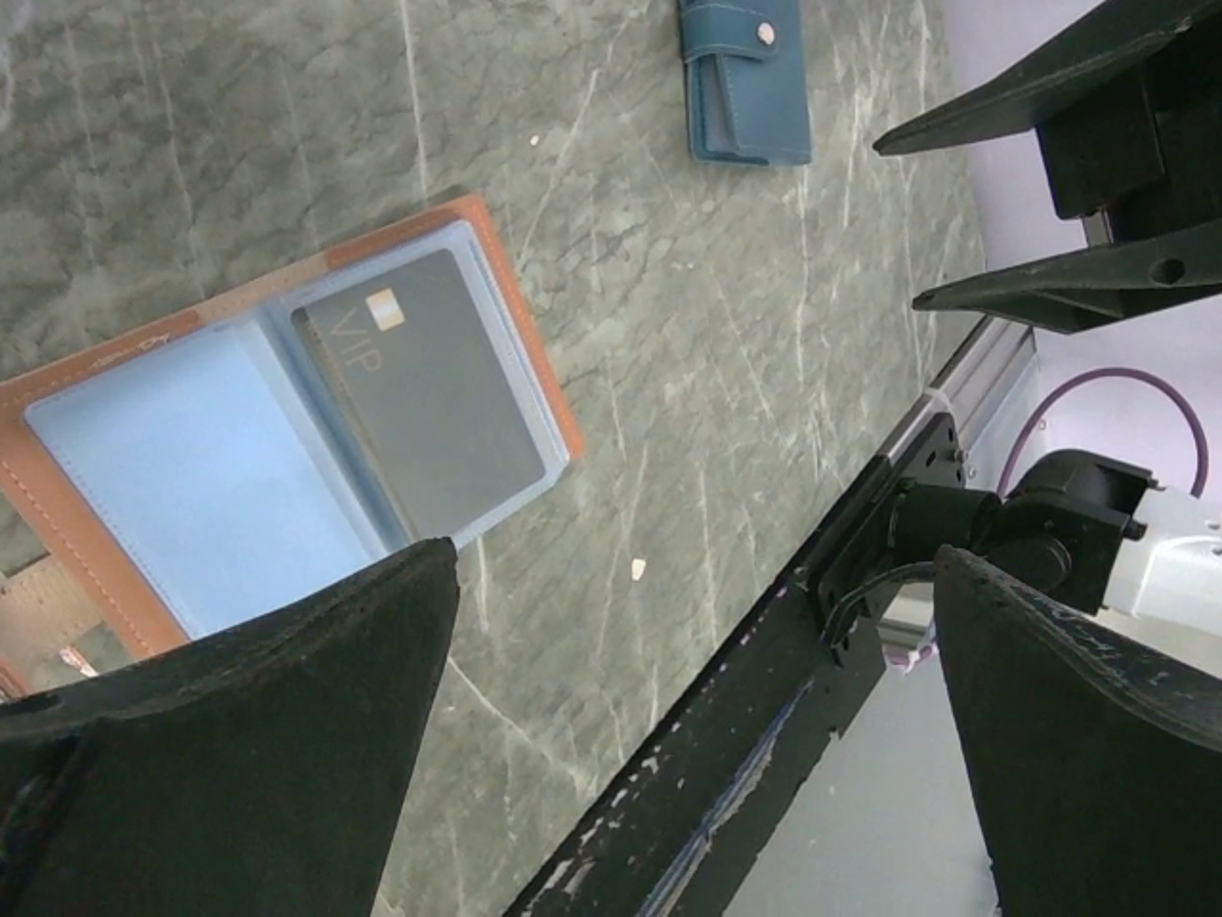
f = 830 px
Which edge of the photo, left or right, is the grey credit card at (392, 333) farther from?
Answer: right
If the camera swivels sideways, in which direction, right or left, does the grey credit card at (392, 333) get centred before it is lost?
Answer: left
